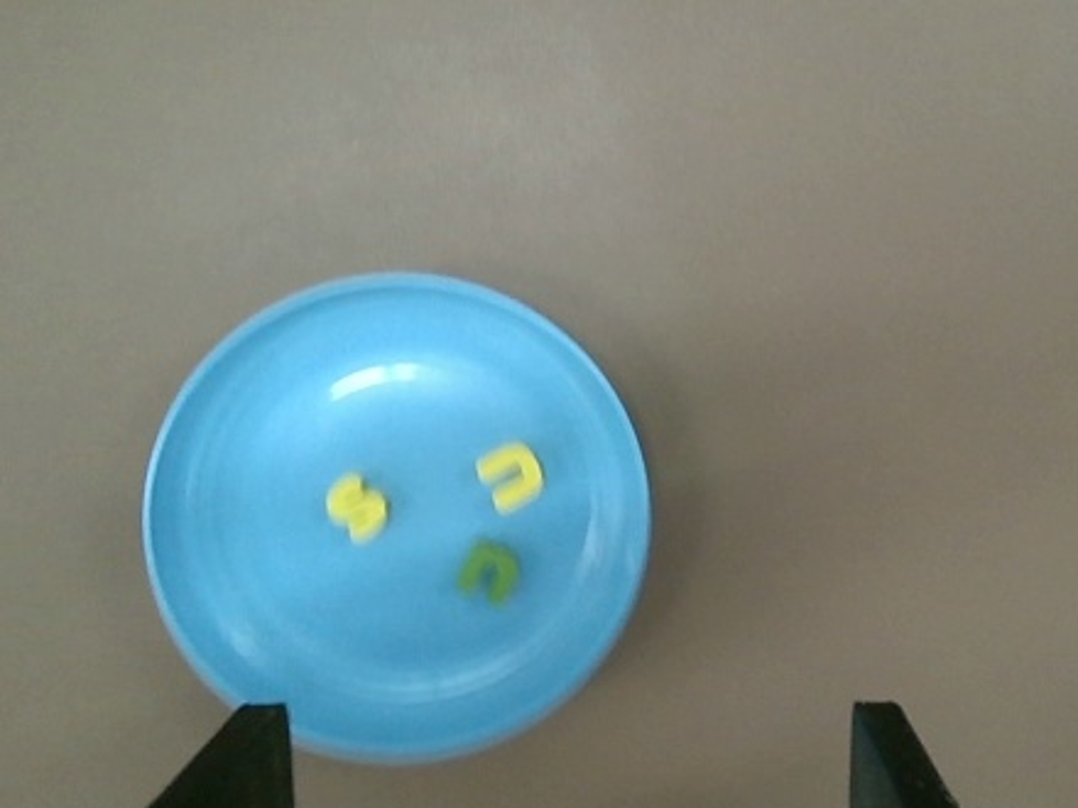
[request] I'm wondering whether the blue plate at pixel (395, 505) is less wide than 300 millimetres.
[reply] Yes.
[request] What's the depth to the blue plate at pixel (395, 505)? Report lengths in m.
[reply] 0.395 metres.
